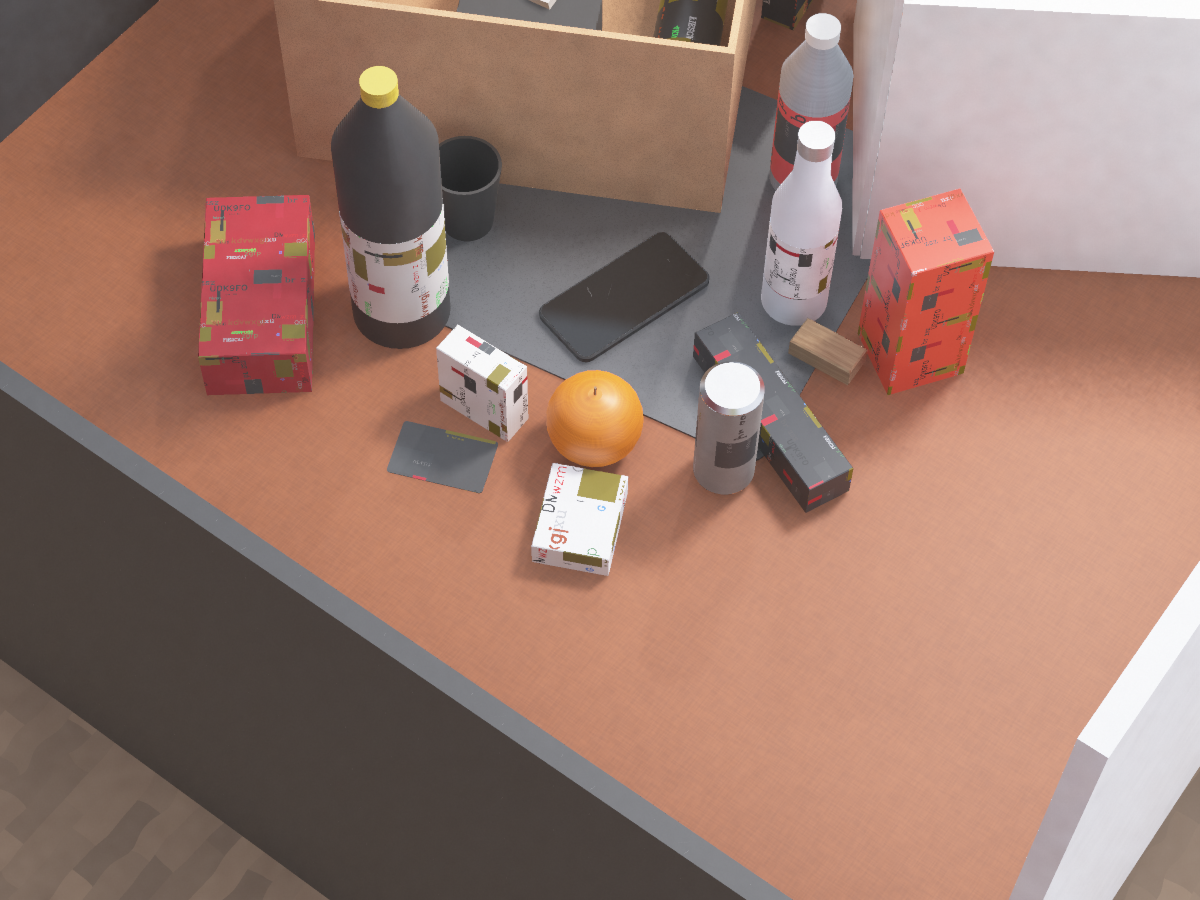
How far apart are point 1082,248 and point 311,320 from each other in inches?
27.32

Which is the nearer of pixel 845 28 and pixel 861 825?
pixel 861 825

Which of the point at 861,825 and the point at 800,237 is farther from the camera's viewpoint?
the point at 800,237

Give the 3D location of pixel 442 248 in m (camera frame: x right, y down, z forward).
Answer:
(-0.135, -0.173, 2.051)

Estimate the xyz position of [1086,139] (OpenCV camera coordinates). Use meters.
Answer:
(0.412, -0.263, 2.024)

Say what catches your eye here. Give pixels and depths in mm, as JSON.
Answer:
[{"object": "block", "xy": [827, 351], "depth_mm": 2104}, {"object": "can", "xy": [728, 427], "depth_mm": 1954}]

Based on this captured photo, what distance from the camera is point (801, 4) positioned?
2317mm

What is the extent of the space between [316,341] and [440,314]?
0.378 ft

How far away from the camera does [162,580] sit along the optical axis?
2054 mm

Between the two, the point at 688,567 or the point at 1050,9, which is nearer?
the point at 1050,9

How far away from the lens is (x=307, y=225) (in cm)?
212.5

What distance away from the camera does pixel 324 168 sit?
223.6cm

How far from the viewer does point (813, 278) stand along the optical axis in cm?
208.6

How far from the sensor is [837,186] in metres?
2.23

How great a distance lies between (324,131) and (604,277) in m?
0.29

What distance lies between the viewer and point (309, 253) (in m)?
2.13

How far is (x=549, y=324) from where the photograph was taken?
213.3 cm

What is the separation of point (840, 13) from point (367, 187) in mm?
629
